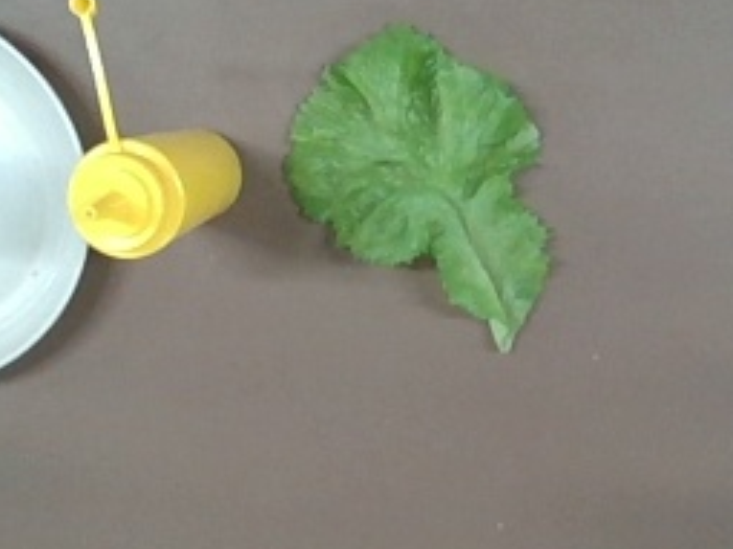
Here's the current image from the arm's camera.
### Suppose the yellow squeeze bottle @ (139,191) gets towed away from the green lettuce leaf. Which side of the yellow squeeze bottle @ (139,191) is at the front, right or left?
Left.

### Passing an item from the spot of the yellow squeeze bottle @ (139,191) to the spot of the green lettuce leaf, which image direction does it move: right or left?
Right.

